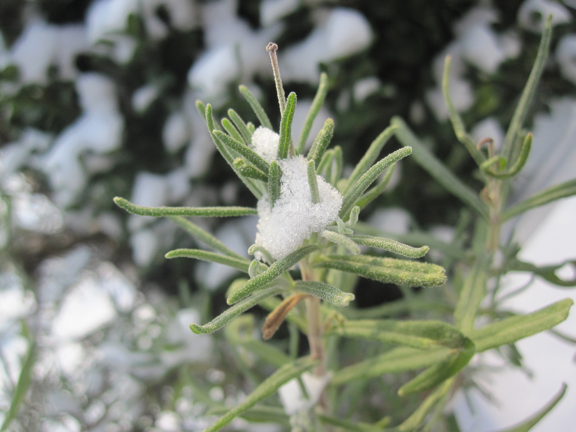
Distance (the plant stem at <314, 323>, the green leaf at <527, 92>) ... 2.6 in
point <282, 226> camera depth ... 3.4 in
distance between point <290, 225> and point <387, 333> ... 1.3 in
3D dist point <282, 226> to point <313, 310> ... 1.0 in
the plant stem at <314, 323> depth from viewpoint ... 4.2 in
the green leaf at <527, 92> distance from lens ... 4.1 in
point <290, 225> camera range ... 3.4 in
